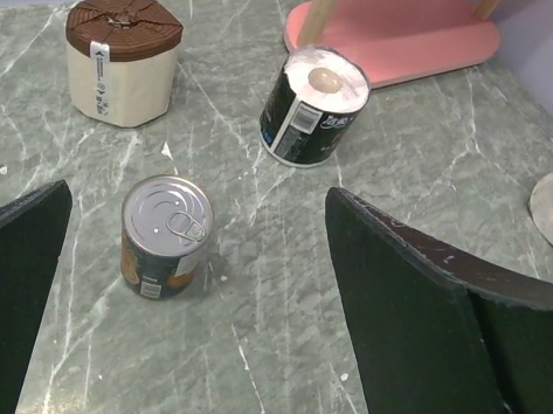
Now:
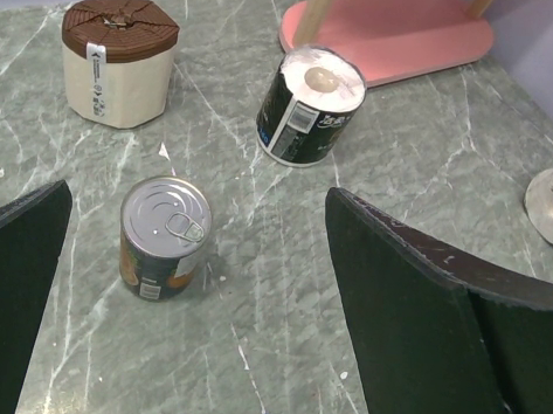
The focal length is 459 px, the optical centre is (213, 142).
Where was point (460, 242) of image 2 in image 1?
[463, 245]
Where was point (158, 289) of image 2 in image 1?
[159, 288]
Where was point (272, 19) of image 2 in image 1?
[277, 19]
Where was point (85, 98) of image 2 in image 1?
[89, 97]
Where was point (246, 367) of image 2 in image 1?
[246, 367]
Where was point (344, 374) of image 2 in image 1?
[344, 376]
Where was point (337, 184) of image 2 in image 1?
[339, 185]
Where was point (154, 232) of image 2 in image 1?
[155, 230]
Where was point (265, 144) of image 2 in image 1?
[268, 144]
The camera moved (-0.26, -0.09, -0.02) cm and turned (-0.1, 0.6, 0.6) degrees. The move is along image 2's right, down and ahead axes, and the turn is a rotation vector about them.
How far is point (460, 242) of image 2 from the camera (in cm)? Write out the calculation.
In image 1: (463, 245)
Lens distortion: small
Without the rotation = (463, 245) rotated by (0.1, -0.6, -0.6) degrees = (458, 241)
Disparity in x = 458 − 460 = -2 px, too small to triangulate
Depth ≈ 53.3 cm
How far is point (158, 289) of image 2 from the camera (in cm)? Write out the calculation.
In image 1: (159, 288)
Lens distortion: small
Without the rotation = (159, 288) rotated by (0.1, -0.6, -0.6) degrees = (156, 288)
Disparity in x = 156 − 158 = -2 px, too small to triangulate
Depth ≈ 40.3 cm
